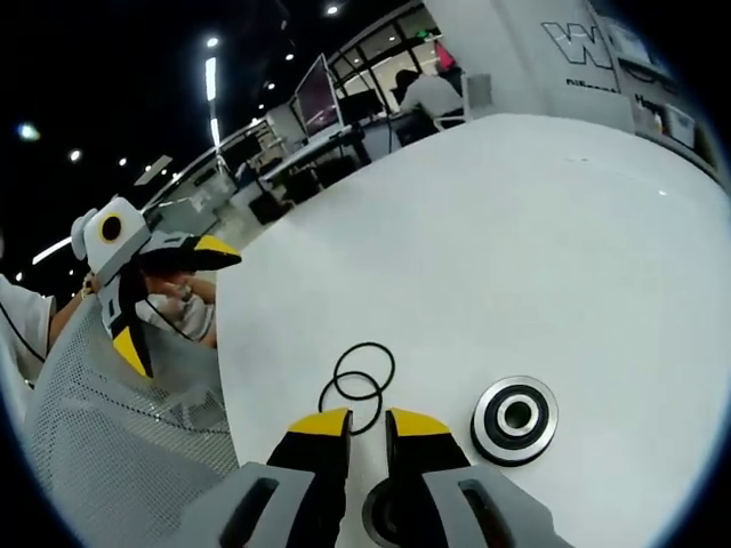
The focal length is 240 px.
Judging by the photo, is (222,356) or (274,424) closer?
(274,424)

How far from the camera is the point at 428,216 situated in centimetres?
26.4

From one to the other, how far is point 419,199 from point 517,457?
0.306 m

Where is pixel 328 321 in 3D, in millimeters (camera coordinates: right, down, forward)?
(-34, 27, 203)

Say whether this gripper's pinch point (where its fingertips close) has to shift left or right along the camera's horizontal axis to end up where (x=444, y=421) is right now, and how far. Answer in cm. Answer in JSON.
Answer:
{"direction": "right", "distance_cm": 3.6}

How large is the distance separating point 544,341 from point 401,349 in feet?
0.306

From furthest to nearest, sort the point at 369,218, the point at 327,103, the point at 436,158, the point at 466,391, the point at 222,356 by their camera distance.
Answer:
the point at 327,103 → the point at 436,158 → the point at 369,218 → the point at 222,356 → the point at 466,391

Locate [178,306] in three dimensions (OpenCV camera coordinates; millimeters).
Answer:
(-579, 50, 570)

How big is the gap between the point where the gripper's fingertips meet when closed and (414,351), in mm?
42

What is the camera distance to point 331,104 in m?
0.488

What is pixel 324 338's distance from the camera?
0.189m

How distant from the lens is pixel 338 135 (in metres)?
0.515

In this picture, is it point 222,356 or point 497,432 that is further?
point 222,356

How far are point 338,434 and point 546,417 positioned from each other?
0.294 ft

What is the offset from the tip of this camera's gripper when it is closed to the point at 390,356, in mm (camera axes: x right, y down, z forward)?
(10, -18, 28)

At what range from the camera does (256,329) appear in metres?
0.238

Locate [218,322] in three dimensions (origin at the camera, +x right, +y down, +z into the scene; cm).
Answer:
(-20.8, 4.5, 28.7)

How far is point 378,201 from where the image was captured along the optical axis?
1.154 feet

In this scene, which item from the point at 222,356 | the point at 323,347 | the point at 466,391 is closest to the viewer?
the point at 466,391

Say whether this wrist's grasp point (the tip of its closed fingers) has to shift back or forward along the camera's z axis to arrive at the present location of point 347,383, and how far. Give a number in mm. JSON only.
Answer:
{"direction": "forward", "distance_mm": 26}

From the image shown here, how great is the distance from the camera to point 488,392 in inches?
3.79

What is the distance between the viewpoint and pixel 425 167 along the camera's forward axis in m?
0.402

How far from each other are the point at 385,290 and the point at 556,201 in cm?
22.0

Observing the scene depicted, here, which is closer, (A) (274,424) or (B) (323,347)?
(A) (274,424)

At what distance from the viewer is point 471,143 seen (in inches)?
17.51

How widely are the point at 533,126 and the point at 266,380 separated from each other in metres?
0.835

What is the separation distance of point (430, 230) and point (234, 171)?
12.593ft
